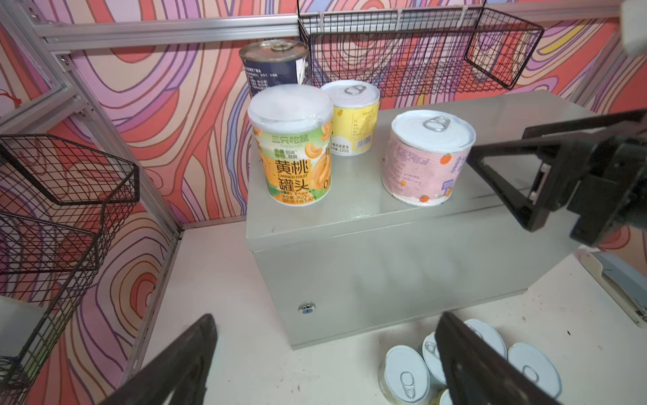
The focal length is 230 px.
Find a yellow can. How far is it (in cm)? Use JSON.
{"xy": [353, 95], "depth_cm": 27.6}
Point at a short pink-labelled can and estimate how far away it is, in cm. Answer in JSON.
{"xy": [432, 138], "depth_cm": 20.7}
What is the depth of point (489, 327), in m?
0.42
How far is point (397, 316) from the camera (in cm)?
44.6
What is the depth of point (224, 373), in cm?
43.3
